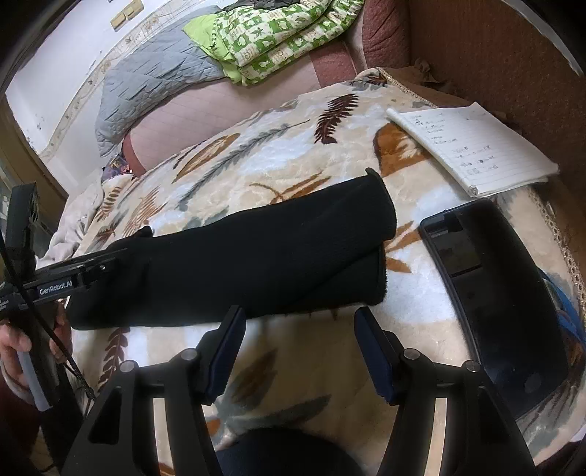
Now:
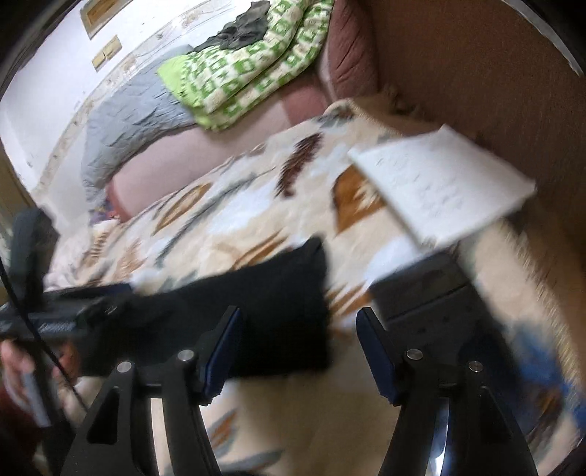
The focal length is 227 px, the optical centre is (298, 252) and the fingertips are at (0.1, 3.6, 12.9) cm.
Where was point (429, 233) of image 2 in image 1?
[472, 184]
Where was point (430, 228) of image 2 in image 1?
[472, 180]
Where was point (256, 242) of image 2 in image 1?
[297, 180]
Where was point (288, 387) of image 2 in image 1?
[337, 321]
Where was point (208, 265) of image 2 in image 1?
[242, 202]
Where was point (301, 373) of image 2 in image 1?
[352, 306]
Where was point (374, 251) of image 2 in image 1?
[420, 194]
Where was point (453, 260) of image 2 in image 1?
[496, 207]
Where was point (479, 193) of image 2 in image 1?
[512, 161]
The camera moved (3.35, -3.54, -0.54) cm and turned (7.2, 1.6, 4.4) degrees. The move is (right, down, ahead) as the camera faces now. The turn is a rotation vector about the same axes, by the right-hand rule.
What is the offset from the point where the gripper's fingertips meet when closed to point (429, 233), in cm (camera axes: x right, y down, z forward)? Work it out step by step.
Match in image 1: (472, 184)
Lens distortion: too large to triangulate
Depth ≈ 15.9 cm
Right of the camera ≈ 10.5 cm
Down from the camera ≈ -1.5 cm
From the fingertips = (right, down, depth) − fingertips = (10.5, -1.5, 15.9) − (0.1, 3.6, 12.9) = (10.4, -5.1, 3.0) cm
Between the fingers? no
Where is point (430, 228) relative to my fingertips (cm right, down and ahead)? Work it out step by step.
Match in image 1: (472, 180)
Lens distortion: too large to triangulate
Depth ≈ 16.5 cm
Right of the camera ≈ 10.9 cm
Down from the camera ≈ -2.0 cm
From the fingertips = (right, down, depth) − fingertips = (10.9, -2.0, 16.5) − (0.1, 3.6, 12.9) = (10.8, -5.6, 3.6) cm
Between the fingers? no
